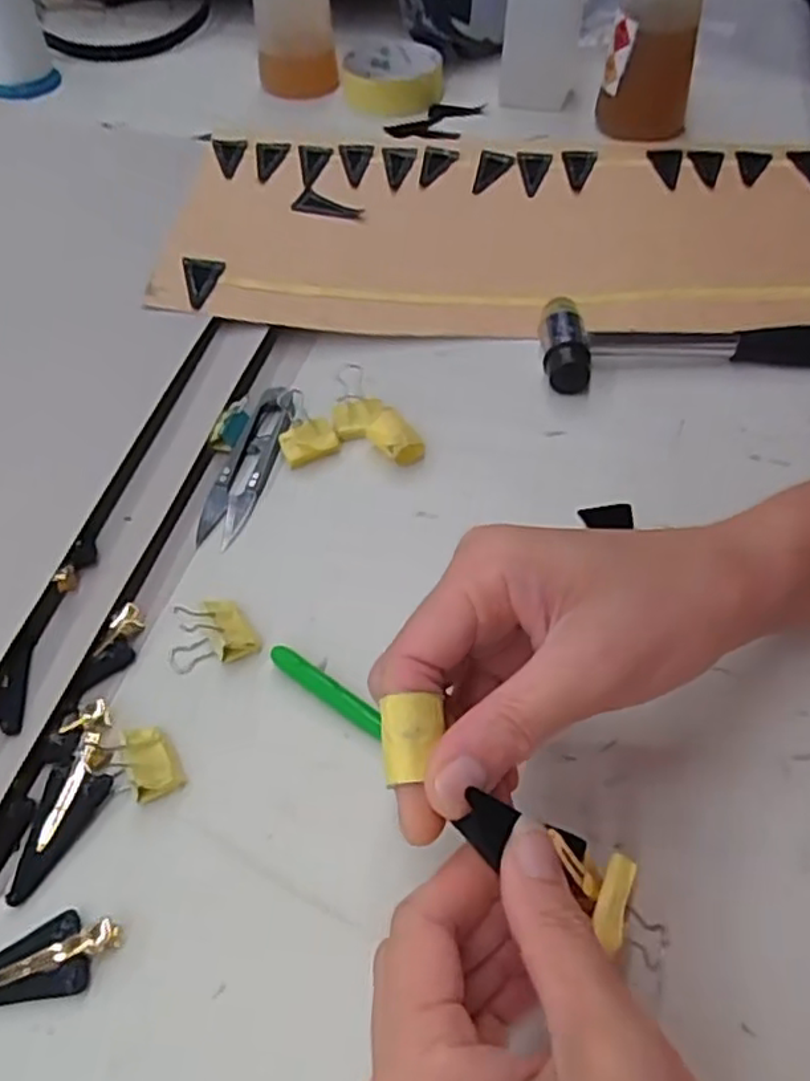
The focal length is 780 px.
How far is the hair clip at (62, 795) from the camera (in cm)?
28.4
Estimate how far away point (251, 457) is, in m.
0.383
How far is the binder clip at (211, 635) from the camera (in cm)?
32.1
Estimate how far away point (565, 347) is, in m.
0.414
